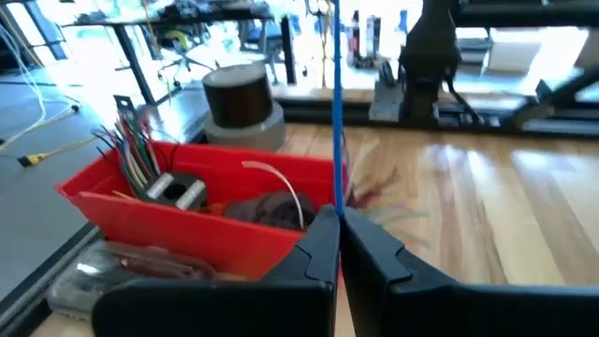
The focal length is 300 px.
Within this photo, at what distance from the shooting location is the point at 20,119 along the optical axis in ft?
7.288

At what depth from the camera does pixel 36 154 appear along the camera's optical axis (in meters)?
1.847

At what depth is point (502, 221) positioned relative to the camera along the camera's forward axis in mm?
298

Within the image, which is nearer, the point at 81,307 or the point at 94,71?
the point at 81,307

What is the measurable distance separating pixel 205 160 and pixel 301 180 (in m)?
0.113

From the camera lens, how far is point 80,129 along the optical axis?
6.581ft

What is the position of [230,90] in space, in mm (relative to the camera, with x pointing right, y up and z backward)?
(-99, 112, -418)

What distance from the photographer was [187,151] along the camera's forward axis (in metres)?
0.340

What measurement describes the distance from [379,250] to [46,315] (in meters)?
0.355

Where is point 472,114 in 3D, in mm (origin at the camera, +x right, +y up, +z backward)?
(265, 89, -468)

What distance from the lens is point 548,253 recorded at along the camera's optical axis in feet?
0.880

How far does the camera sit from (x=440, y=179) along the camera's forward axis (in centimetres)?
35.1

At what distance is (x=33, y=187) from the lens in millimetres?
1626

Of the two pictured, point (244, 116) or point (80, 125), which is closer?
point (244, 116)

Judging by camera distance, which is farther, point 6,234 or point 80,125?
point 80,125

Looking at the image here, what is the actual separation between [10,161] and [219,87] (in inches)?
86.99

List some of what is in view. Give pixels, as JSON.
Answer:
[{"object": "red bin", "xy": [187, 215]}, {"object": "blue cord", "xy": [338, 208]}]

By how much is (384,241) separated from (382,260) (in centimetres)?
1.1
